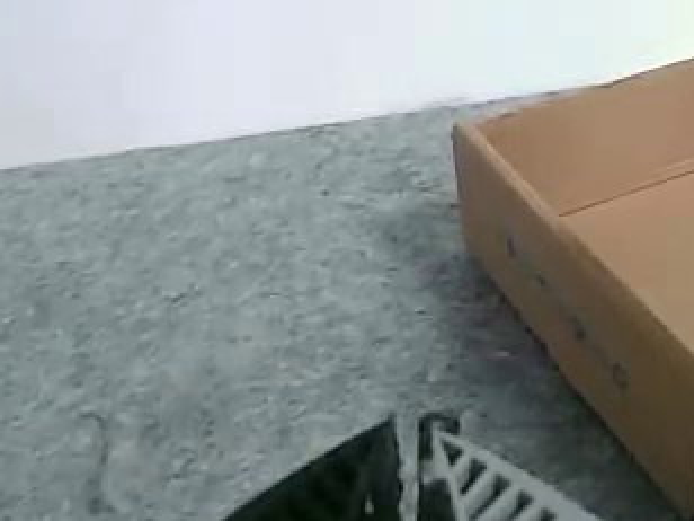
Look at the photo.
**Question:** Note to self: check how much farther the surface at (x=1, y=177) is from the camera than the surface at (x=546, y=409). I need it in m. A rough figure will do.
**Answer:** 0.18 m

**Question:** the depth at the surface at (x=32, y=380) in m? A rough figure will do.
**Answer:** 0.35 m

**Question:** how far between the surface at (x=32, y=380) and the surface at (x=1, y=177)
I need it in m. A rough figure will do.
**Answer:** 0.16 m

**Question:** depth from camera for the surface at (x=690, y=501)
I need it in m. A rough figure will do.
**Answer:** 0.24 m

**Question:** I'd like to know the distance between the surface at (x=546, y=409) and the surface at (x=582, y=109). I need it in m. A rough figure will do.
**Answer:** 0.11 m

